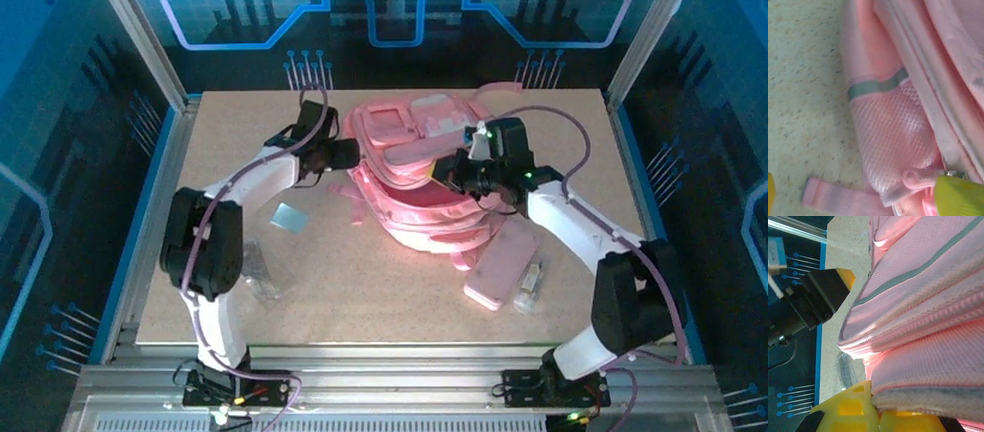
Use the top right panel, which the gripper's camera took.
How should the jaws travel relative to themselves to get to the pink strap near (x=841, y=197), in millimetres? left: 12 millimetres / down: 82 millimetres / forward: 62 millimetres
